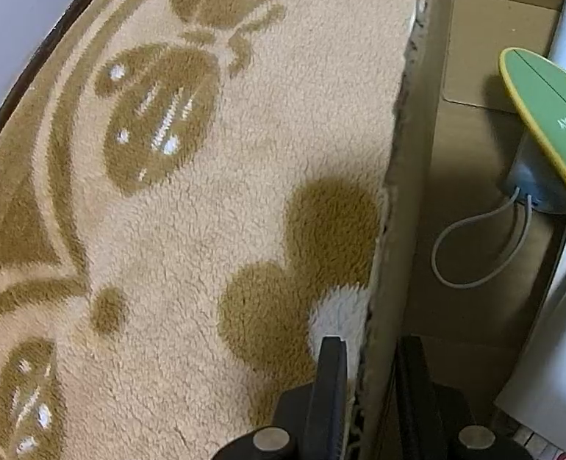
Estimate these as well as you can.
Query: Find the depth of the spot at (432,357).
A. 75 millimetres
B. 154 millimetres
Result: B.
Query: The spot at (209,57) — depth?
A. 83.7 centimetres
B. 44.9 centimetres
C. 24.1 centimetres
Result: C.
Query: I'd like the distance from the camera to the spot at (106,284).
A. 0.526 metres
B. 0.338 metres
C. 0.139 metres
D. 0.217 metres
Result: D.
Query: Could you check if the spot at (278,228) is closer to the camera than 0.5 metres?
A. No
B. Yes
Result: B.
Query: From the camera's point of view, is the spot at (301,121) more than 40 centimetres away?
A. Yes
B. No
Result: B.
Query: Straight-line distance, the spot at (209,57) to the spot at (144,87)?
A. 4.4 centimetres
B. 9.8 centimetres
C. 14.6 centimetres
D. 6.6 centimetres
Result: A.
